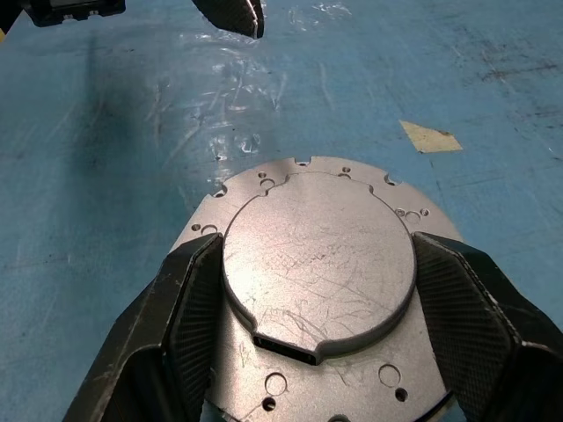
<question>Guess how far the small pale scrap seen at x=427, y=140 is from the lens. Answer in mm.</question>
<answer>It's about 188 mm away.</answer>
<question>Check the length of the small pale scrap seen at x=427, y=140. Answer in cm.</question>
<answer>Roughly 2.9 cm.</answer>
